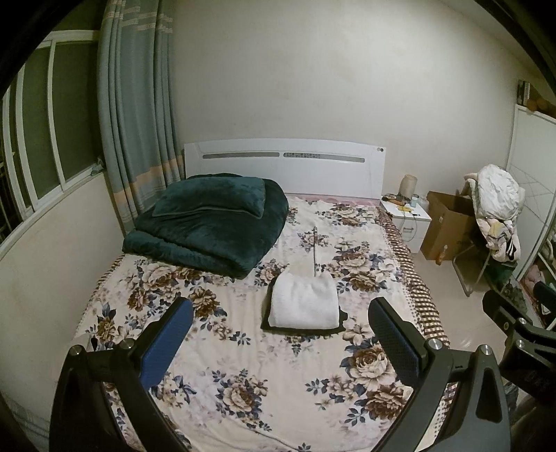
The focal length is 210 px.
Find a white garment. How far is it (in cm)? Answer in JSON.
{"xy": [302, 301], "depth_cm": 71.3}
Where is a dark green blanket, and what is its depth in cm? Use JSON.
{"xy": [221, 242], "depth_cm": 95.4}
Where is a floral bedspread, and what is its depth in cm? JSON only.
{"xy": [238, 386], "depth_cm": 53.0}
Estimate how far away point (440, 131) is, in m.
1.359
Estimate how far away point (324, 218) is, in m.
1.382
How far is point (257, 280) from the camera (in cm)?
93.3
